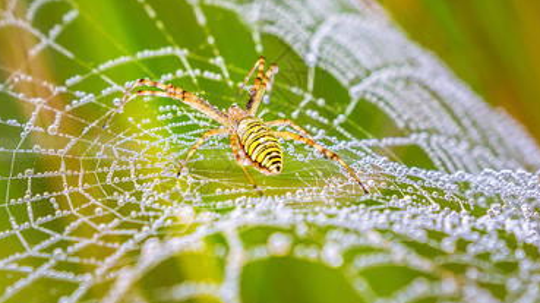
depth from camera for the spider at (240, 125)
15.0 centimeters

Given the point at (429, 92) and the point at (286, 189), return the one closer to the camera.
the point at (286, 189)

The point at (471, 5) and the spider at (240, 125): distance?
5.2 centimeters

So how far is the point at (429, 92) from the point at (231, 182)?
5.0 centimeters

